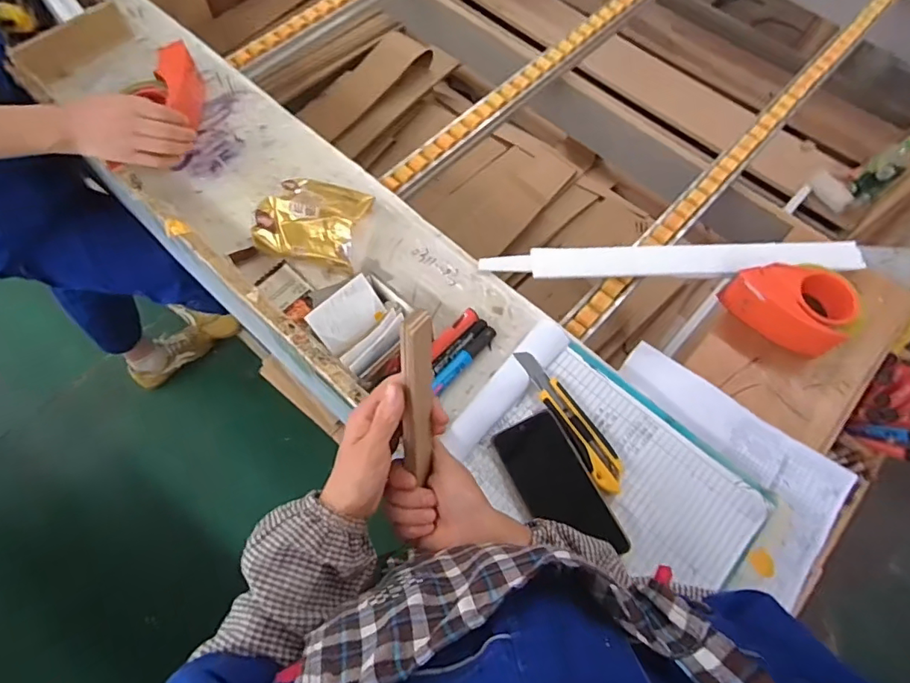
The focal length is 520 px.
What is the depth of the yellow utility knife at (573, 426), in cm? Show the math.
Edge pixels: (524, 351), (617, 494)
Actual size parallel to the image plane ≈ 19.5 cm
Size in pixels = √((617 - 524)² + (494 - 351)²) = 171 px
Depth = focal length × actual size / size in pixels = 520 × 19.5 / 171 = 59.3 cm
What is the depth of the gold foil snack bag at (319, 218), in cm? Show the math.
Edge pixels: (254, 211), (352, 236)
Actual size parallel to the image plane ≈ 13.0 cm
Size in pixels = √((352 - 254)² + (236 - 211)²) = 101 px
Depth = focal length × actual size / size in pixels = 520 × 13.0 / 101 = 66.9 cm
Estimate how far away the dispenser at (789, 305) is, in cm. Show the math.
Edge pixels: (720, 303), (860, 304)
Actual size parallel to the image plane ≈ 18.9 cm
Size in pixels = √((860 - 720)² + (304 - 303)²) = 140 px
Depth = focal length × actual size / size in pixels = 520 × 18.9 / 140 = 70.2 cm
